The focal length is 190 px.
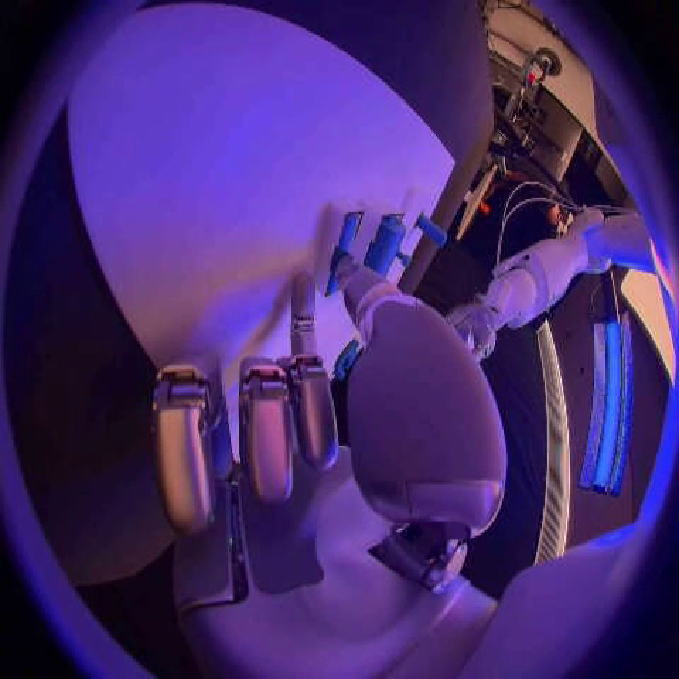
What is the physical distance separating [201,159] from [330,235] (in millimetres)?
86

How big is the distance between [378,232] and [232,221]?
0.337 ft

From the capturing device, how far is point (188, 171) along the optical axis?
45 millimetres

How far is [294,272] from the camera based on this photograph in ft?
0.402

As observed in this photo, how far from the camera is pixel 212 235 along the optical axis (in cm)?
6.7

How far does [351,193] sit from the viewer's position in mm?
116

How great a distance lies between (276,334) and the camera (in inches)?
5.75

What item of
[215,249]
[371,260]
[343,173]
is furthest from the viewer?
[371,260]

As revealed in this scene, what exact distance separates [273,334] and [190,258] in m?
0.085

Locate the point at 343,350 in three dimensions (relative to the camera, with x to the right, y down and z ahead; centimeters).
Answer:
(1.6, 1.6, 34.8)

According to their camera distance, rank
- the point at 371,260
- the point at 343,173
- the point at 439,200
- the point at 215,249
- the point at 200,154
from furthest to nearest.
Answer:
the point at 439,200 → the point at 371,260 → the point at 343,173 → the point at 215,249 → the point at 200,154

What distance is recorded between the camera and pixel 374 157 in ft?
0.356

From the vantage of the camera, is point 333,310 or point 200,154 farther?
point 333,310

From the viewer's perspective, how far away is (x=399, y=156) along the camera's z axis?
0.412 ft

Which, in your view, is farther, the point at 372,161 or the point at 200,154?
the point at 372,161

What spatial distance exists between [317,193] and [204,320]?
0.084 m

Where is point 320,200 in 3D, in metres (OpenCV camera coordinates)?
(-0.008, -0.066, 0.101)

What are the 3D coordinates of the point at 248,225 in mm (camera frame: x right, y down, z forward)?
(-40, -42, 78)

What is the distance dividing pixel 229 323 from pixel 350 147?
0.358 ft

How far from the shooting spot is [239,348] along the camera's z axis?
120mm

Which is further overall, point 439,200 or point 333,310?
point 439,200

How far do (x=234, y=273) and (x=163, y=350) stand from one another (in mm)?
49

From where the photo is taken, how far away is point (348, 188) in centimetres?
11.1
